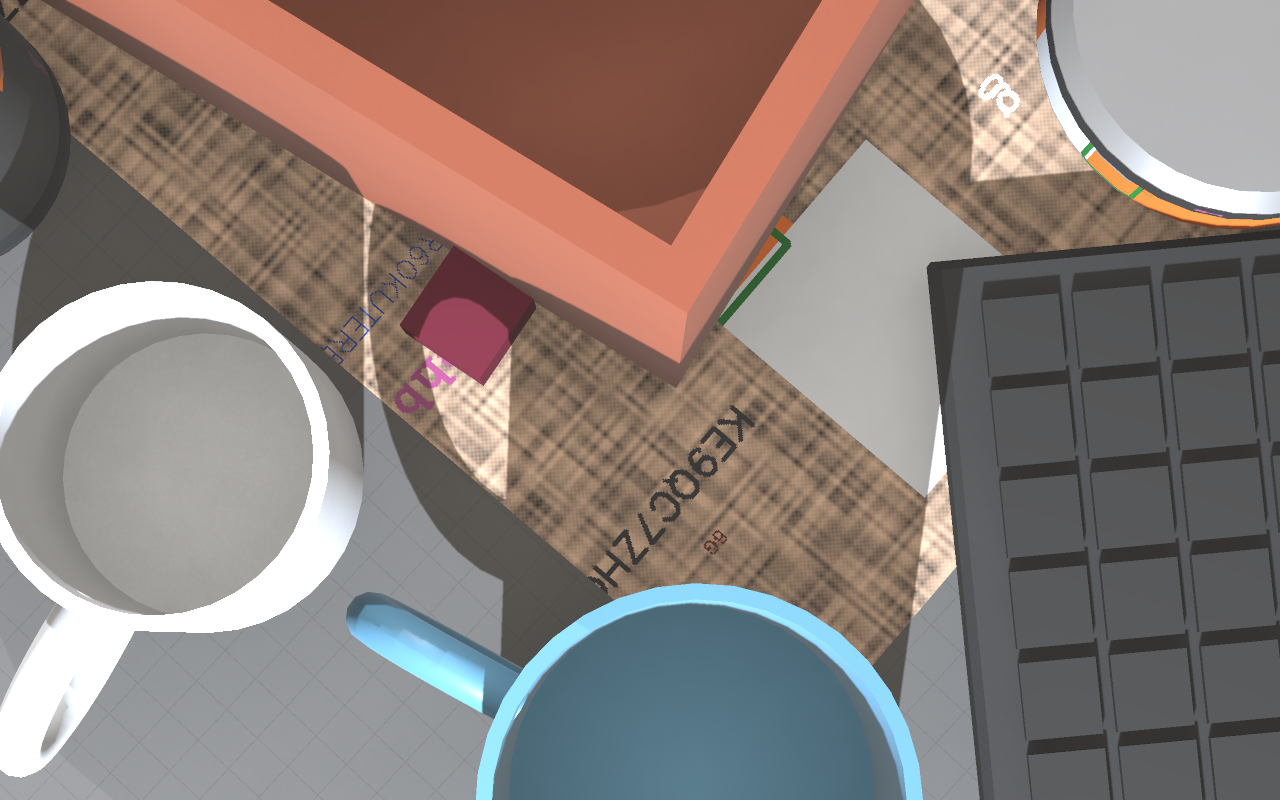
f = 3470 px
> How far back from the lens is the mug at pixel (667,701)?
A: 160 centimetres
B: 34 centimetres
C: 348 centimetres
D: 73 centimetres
D: 73 centimetres
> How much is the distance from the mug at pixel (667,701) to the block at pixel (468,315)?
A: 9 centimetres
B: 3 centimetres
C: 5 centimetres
A: 9 centimetres
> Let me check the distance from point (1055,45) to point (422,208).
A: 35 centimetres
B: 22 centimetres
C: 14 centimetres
C: 14 centimetres
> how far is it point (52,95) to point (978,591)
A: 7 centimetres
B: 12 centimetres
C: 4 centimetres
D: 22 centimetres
D: 22 centimetres
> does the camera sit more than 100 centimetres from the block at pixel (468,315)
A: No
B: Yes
A: No
